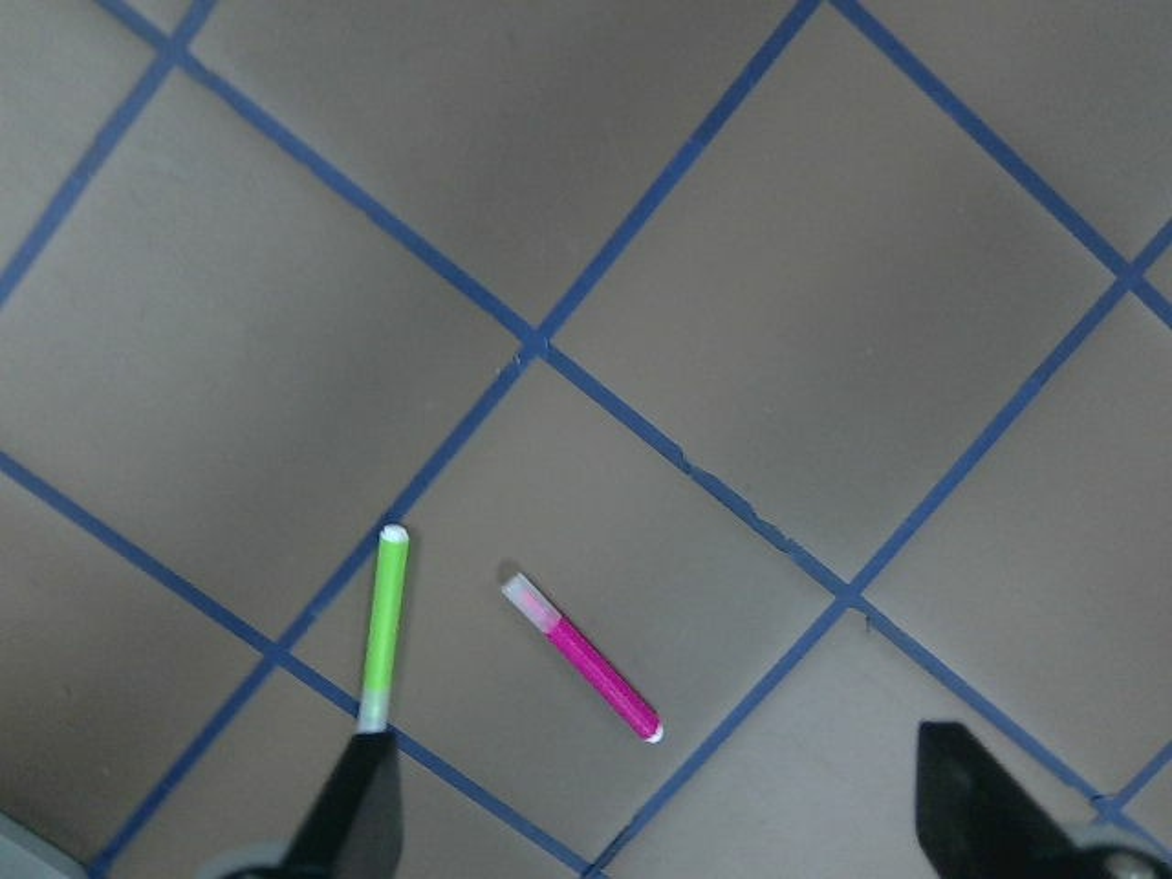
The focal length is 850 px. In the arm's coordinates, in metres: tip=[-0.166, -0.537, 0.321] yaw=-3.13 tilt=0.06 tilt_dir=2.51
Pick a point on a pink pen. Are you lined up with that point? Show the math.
Pink pen: pixel (581, 656)
Spot straight below the gripper: (585, 458)
Error right in the picture ~ -0.005 m
Error up in the picture ~ -0.117 m
Picture right, in the arm's axes = (cos(yaw), sin(yaw)) = (cos(-3.13), sin(-3.13)) = (-1.000, -0.012)
Picture up, in the arm's axes = (-sin(yaw), cos(yaw)) = (0.012, -1.000)
Move = error right * picture right + error up * picture up = -0.005 * (-1.000, -0.012) + (-0.117) * (0.012, -1.000) = (0.004, 0.117) m
Target = tip + move = (-0.166, -0.537) + (0.004, 0.117) = (-0.162, -0.420) m
Length of the move = sqrt(0.004**2 + 0.117**2) = 0.117 m
Lined up (within 0.02 m)? 0.117 >= 0.02, so no
